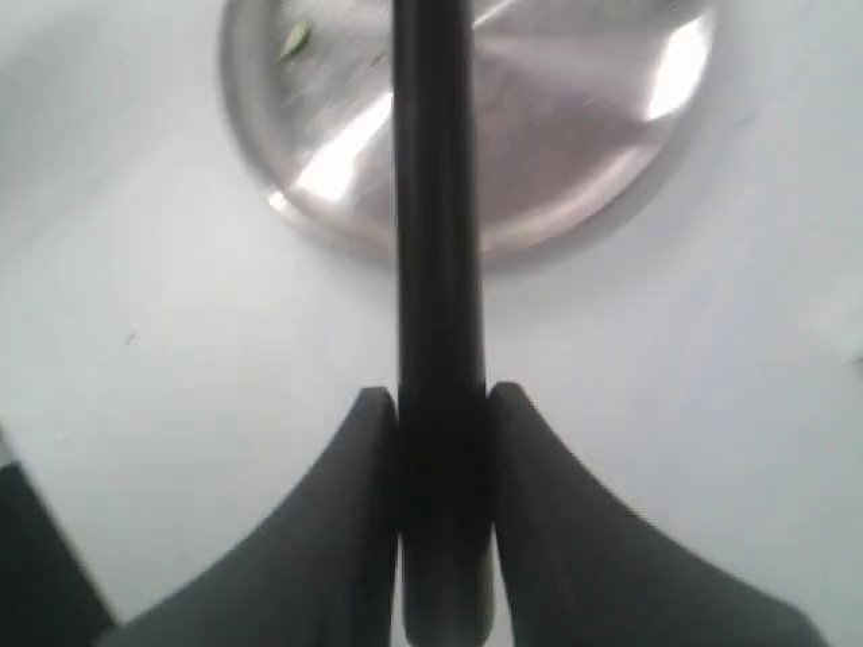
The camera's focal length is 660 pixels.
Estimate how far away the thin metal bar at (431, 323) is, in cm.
11.5
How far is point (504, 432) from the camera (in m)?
0.098
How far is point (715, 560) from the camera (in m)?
0.308
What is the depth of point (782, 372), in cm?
32.5
